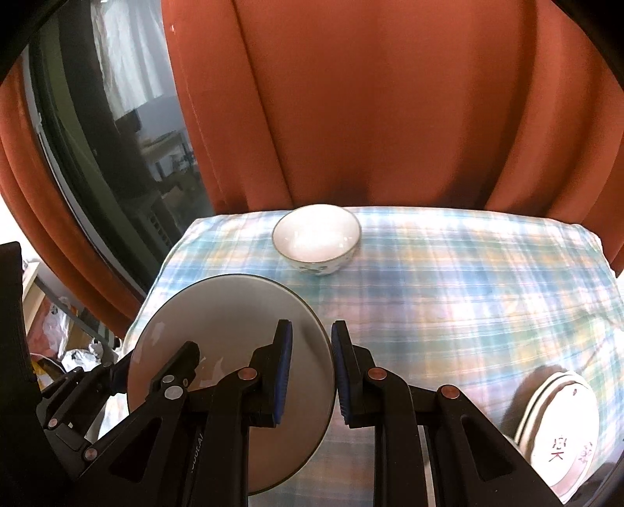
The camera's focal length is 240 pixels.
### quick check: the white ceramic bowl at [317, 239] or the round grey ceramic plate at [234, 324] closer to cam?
the round grey ceramic plate

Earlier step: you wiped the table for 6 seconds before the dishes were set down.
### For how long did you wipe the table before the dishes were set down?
6 seconds

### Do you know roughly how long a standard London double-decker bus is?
About 11 metres

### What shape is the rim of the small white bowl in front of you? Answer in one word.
Round

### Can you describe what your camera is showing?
Your black gripper is over a table with a pastel checked cloth that holds a small bowl, a large grey plate and some stacked white dishes, with orange-red curtains and a window behind.

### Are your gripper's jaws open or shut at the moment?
Your gripper's jaws are open.

